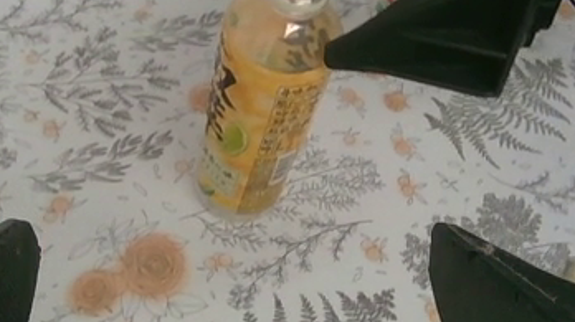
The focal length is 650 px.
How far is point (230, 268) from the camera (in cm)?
43.8
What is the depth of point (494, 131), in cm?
52.5
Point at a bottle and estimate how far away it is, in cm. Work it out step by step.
Position in the image: (265, 93)
Edge pixels: (215, 67), (321, 94)
Apparent span = sqrt((321 - 215)^2 + (94 - 67)^2) = 109 px
Real span ≈ 5.7 cm
Depth = focal length * real span / apparent span = 650 * 5.7 / 109 = 34.0 cm
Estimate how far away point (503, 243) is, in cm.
47.4
